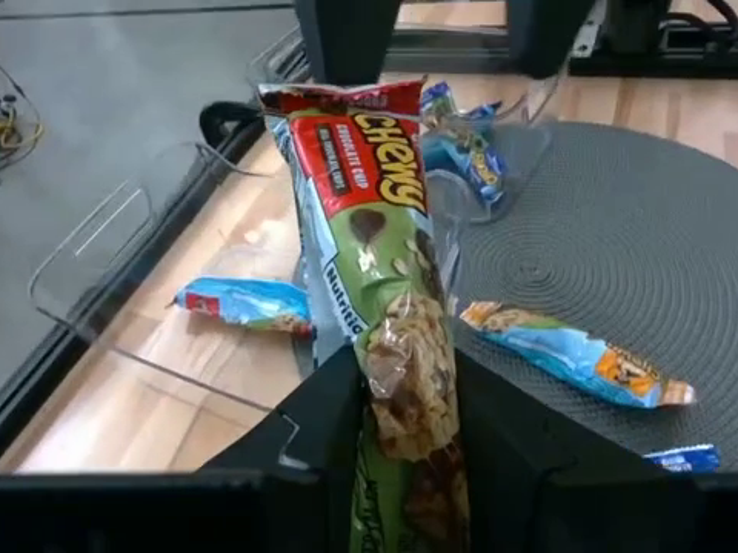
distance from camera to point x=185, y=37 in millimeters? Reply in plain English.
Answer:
Point x=185, y=37 lies at roughly 3141 mm from the camera.
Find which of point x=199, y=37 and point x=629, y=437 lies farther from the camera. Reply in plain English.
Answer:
Between point x=199, y=37 and point x=629, y=437, the object deeper in the scene is point x=199, y=37.
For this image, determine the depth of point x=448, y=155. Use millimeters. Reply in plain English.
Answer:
Point x=448, y=155 has a depth from the camera of 451 mm.
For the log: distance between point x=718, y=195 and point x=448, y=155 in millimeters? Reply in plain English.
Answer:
The straight-line distance between point x=718, y=195 and point x=448, y=155 is 213 mm.
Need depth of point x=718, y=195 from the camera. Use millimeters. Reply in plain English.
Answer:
The depth of point x=718, y=195 is 390 mm.
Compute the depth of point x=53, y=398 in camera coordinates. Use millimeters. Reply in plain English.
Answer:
Point x=53, y=398 is at a depth of 380 mm.
